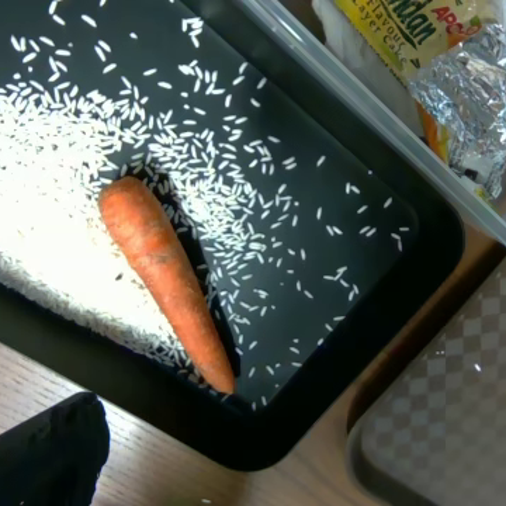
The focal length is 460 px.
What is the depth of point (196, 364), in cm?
25.8
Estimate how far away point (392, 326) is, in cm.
26.4
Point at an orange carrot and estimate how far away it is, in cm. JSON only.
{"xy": [134, 217], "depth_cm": 21.8}
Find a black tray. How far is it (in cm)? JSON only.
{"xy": [246, 437], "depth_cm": 28.3}
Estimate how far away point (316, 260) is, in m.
0.268
